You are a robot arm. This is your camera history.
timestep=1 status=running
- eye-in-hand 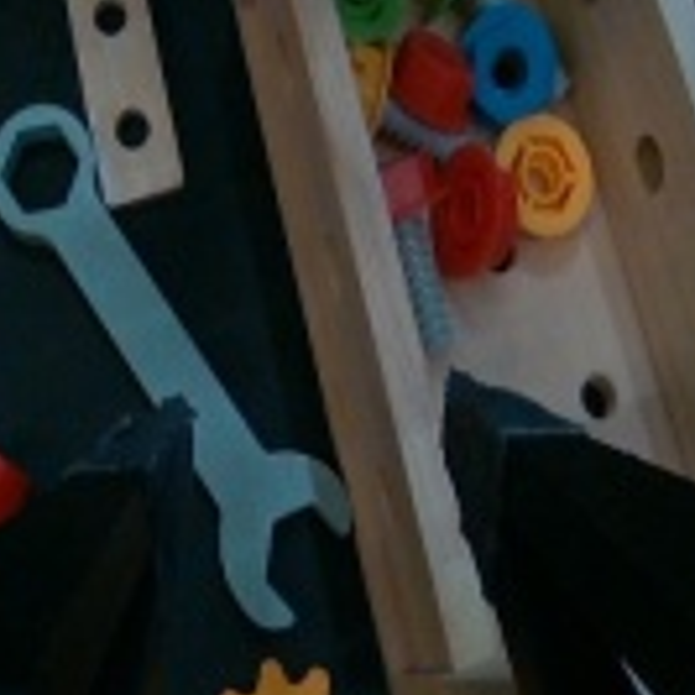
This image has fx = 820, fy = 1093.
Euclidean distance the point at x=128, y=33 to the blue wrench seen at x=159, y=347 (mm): 91
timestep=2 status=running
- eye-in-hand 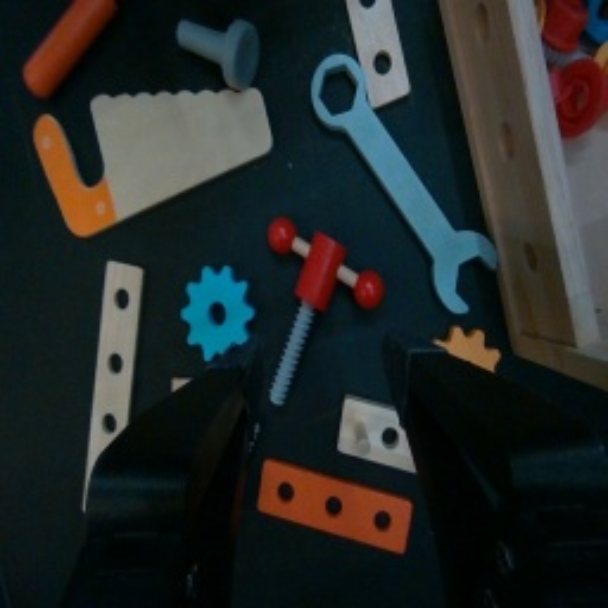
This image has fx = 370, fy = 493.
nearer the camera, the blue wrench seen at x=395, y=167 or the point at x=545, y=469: point at x=545, y=469
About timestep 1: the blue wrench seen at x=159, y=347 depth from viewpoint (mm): 261
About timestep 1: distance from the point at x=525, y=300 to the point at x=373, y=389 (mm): 91
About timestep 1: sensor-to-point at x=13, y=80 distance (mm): 285
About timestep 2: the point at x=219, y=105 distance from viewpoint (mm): 268
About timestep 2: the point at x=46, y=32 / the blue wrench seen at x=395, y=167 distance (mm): 279
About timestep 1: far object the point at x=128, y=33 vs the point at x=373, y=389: point at x=128, y=33
